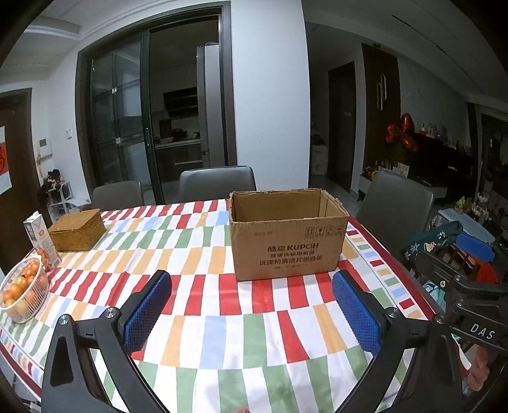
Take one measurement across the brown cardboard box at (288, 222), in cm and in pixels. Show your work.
Physical span ~ 20.0 cm
Edges: (287, 190), (292, 275)
Apparent span = sqrt((292 - 287)**2 + (275 - 190)**2) = 85 px
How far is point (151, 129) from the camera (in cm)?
139.4
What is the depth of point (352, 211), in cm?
225.1
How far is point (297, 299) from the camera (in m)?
0.355
